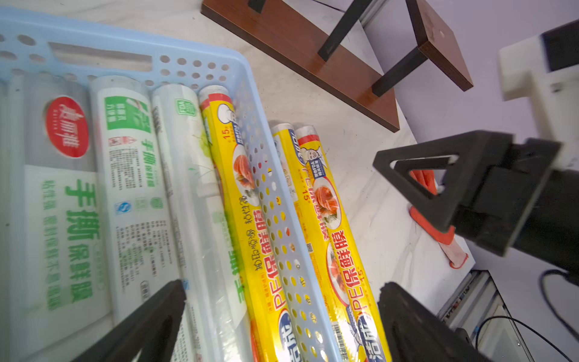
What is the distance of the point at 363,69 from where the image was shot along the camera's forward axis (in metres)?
0.508

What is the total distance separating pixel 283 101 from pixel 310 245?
0.233 meters

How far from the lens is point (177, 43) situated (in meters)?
0.194

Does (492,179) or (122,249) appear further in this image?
(122,249)

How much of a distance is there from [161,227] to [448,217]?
22.5 centimetres

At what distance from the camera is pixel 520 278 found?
45.3 centimetres

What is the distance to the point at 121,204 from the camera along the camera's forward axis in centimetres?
16.0

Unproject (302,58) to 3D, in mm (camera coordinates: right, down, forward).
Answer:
(33, -222, 401)

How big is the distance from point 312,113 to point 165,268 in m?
0.322

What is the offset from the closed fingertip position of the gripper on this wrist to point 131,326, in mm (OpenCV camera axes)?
(-50, -5, -29)

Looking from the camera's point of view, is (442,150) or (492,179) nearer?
(492,179)

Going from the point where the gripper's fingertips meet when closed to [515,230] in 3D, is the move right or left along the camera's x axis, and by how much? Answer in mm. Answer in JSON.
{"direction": "right", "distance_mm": 138}

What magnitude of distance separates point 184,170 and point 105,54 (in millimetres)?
112

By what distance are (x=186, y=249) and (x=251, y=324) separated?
0.088 m

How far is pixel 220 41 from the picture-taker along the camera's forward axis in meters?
0.333

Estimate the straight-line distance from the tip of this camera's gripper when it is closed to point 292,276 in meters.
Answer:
0.113

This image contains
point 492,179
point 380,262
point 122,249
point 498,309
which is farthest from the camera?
point 498,309

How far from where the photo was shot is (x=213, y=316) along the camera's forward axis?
16.9 cm

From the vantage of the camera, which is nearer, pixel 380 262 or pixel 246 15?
pixel 380 262

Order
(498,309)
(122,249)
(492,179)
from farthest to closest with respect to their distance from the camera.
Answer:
(498,309), (122,249), (492,179)

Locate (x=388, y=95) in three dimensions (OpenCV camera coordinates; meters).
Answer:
(0.268, -0.202, 0.527)

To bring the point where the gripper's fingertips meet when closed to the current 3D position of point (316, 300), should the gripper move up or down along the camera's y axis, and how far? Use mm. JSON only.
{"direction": "down", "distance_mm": 49}

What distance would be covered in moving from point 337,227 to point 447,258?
0.340 metres

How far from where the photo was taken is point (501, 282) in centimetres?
47.7

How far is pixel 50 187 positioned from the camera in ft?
0.470

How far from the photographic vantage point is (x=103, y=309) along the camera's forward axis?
14.3 centimetres

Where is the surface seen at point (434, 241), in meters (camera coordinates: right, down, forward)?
(0.321, 0.127, 0.436)
